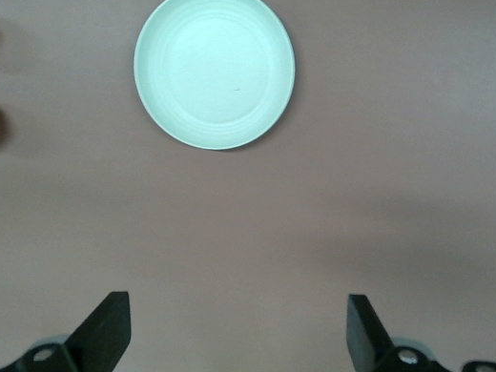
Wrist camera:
Distance of the plate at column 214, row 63 from the gripper fingertips? (Unit: cm)
=> 43.8 cm.
